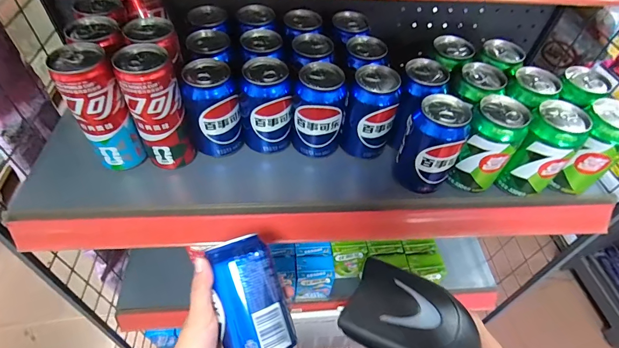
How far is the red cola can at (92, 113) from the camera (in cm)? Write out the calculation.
Edges: (67, 44), (129, 168)
Physical span: about 15.7 cm
Span in the image = sqrt((129 - 67)^2 + (168 - 44)^2) = 139 px
Focal length: about 350 px
Distance from the camera = focal length * physical span / span in the image = 350 * 15.7 / 139 = 39.5 cm
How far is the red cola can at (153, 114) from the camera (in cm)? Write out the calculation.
Edges: (133, 44), (182, 166)
Physical span: about 15.2 cm
Span in the image = sqrt((182 - 133)^2 + (166 - 44)^2) = 131 px
Distance from the camera = focal length * physical span / span in the image = 350 * 15.2 / 131 = 40.6 cm
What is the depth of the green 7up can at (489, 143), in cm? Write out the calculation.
Edges: (509, 97), (473, 192)
Physical span: about 12.1 cm
Span in the image = sqrt((509 - 473)^2 + (192 - 97)^2) = 102 px
Distance from the camera = focal length * physical span / span in the image = 350 * 12.1 / 102 = 41.5 cm
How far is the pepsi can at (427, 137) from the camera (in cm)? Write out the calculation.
Edges: (453, 95), (406, 189)
Physical span: about 12.3 cm
Span in the image = sqrt((453 - 406)^2 + (189 - 95)^2) = 105 px
Distance from the camera = focal length * physical span / span in the image = 350 * 12.3 / 105 = 41.0 cm
